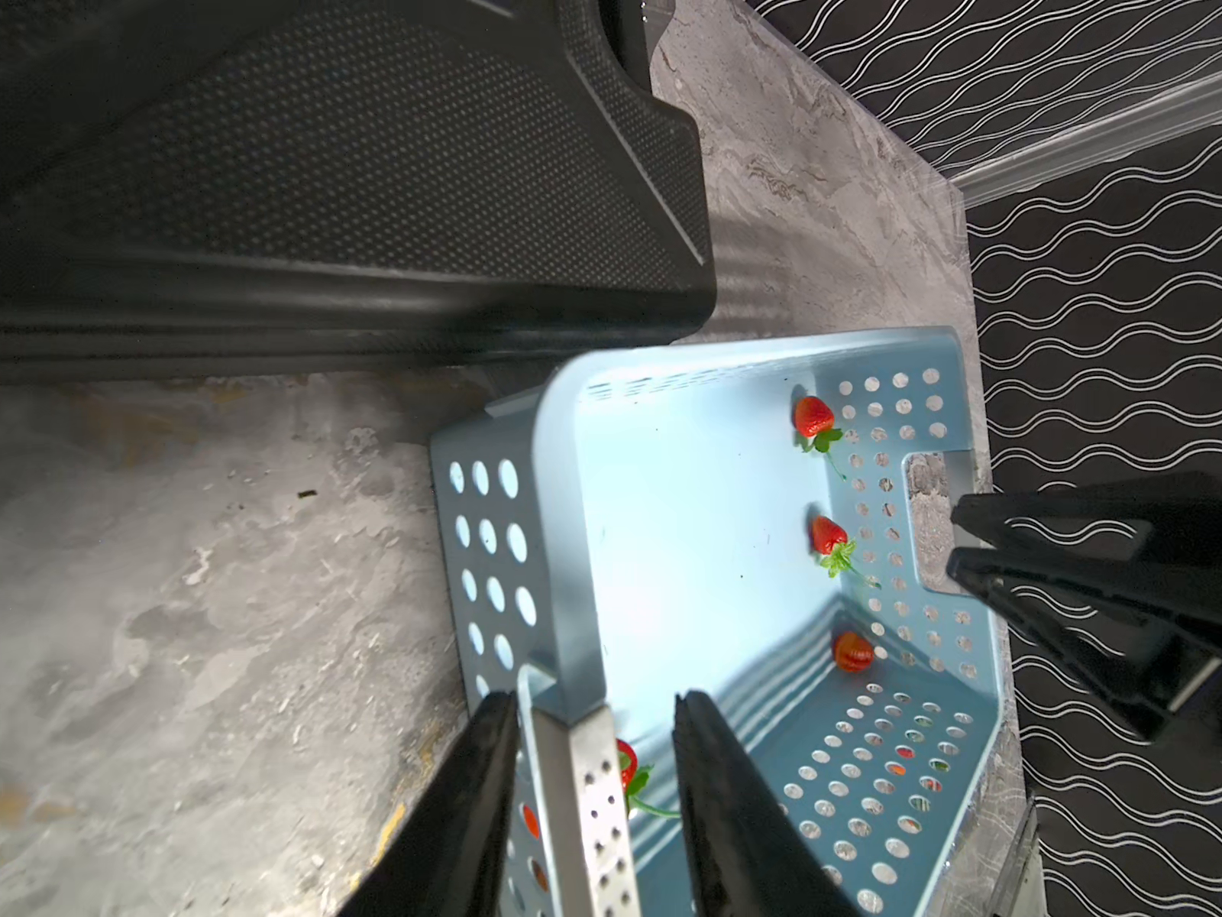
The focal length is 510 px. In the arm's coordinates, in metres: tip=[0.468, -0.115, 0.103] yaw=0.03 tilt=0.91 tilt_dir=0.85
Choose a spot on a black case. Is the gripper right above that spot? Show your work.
Black case: at (182, 186)
Spot straight below the gripper: (547, 705)
Offset right in the image: about -0.068 m
Offset up in the image: about 0.084 m
Image right, in the arm's axes = (cos(yaw), sin(yaw)) = (cos(0.03), sin(0.03)) = (1.000, 0.030)
Image up, in the arm's axes = (-sin(yaw), cos(yaw)) = (-0.030, 1.000)
Move = offset right * image right + offset up * image up = -0.068 * (1.000, 0.030) + 0.084 * (-0.030, 1.000) = (-0.071, 0.082) m
Goal = tip + move = (0.468, -0.115) + (-0.071, 0.082) = (0.397, -0.033) m
Length of the move = sqrt((-0.071)^2 + 0.082^2) = 0.108 m
Lined up (within 0.02 m)? 0.108 >= 0.02, so no
